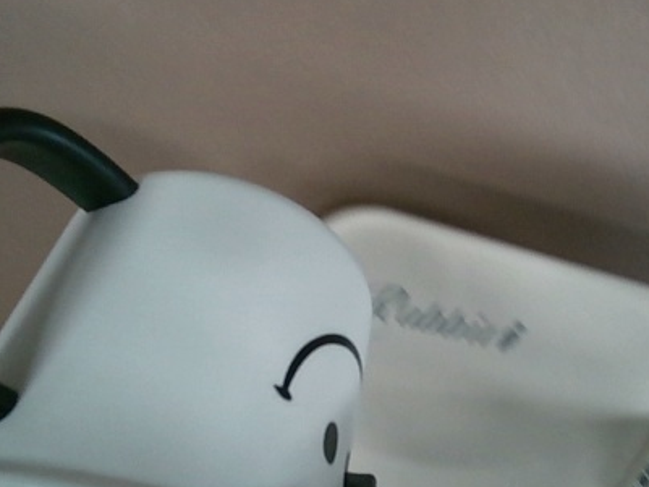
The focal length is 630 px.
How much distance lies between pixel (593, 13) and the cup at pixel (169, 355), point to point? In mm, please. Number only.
232

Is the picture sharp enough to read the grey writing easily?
No, the writing is blurred and hard to read.

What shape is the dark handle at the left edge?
It is a smooth, rounded curve that bends like an arch.

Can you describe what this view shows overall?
A white, mug-like object with a dark green handle and black cartoon face markings fills the left side of the view. Beside it is a pale, tray-like item with some blurry grey lettering on it. Behind them is a plain brownish-pink surface.

